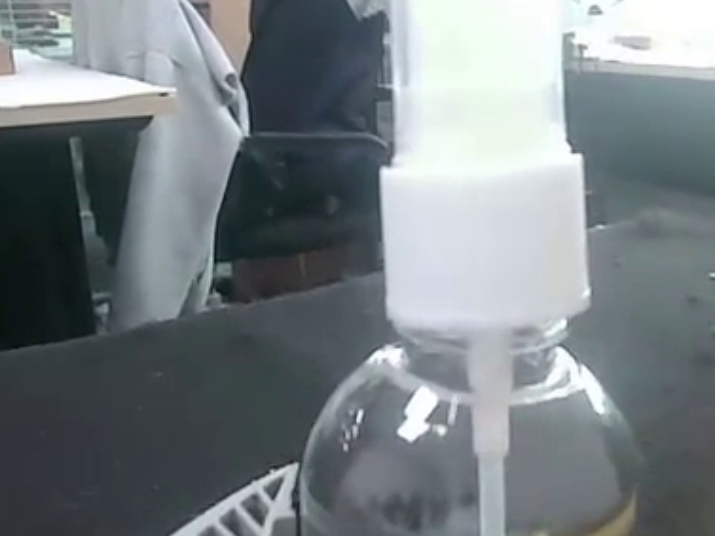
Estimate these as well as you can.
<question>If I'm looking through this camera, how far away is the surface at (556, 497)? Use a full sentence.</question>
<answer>From the viewpoint of this photo, the surface at (556, 497) is 9.1 cm away.</answer>
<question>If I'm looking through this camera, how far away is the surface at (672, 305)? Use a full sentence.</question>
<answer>From the viewpoint of this photo, the surface at (672, 305) is 40.2 cm away.</answer>
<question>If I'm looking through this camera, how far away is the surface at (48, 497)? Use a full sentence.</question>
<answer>From the viewpoint of this photo, the surface at (48, 497) is 27.4 cm away.</answer>
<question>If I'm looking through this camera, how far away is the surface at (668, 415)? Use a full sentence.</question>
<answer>From the viewpoint of this photo, the surface at (668, 415) is 30.2 cm away.</answer>
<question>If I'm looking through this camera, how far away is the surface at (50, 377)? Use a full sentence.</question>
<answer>From the viewpoint of this photo, the surface at (50, 377) is 35.8 cm away.</answer>
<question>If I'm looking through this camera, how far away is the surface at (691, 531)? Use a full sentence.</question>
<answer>From the viewpoint of this photo, the surface at (691, 531) is 23.9 cm away.</answer>
